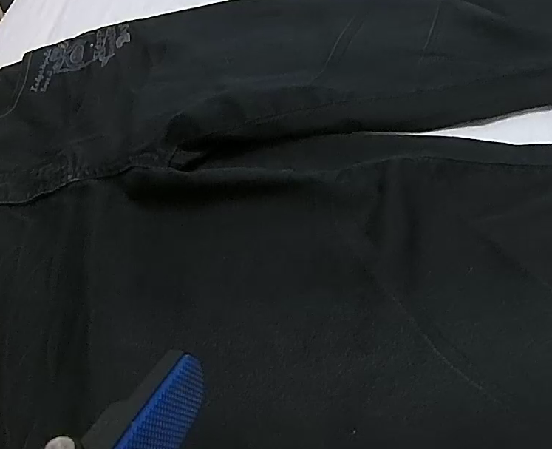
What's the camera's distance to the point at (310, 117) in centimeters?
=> 28.9
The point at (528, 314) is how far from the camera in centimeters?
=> 20.0
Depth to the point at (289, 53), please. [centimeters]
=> 33.5
